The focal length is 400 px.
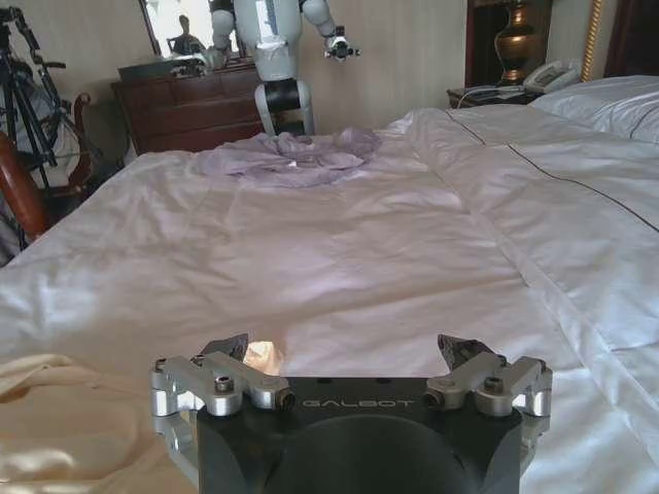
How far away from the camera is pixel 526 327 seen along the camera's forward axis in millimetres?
499

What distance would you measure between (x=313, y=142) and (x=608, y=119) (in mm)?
951

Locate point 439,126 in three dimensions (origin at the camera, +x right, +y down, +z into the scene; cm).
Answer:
(36.7, -39.9, 129.7)

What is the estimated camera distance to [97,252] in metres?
0.866

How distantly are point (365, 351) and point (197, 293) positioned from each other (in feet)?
1.087

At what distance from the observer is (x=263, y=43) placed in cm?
178.0

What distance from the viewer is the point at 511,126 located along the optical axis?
1.233 metres

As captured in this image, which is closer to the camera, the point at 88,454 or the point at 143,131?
the point at 88,454

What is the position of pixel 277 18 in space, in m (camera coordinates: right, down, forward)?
(-0.205, -0.996, 1.721)

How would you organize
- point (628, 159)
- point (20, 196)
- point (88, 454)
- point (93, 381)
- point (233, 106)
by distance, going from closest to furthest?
point (88, 454) → point (93, 381) → point (628, 159) → point (20, 196) → point (233, 106)

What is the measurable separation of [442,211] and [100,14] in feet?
11.114

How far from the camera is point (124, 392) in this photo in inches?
17.55

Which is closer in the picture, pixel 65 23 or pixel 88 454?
pixel 88 454

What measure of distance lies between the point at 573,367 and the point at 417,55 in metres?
3.405

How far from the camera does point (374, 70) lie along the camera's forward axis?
3359 millimetres

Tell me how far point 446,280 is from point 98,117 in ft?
9.700

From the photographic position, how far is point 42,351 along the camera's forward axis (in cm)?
61.0

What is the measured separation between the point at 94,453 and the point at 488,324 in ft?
1.503

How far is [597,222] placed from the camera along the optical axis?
1.991 ft

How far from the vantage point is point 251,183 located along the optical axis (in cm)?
117.3

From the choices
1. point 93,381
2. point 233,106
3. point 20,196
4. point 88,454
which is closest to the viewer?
point 88,454

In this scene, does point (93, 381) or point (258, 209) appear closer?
point (93, 381)

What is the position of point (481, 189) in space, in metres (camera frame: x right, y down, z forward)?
(0.324, -0.124, 0.836)
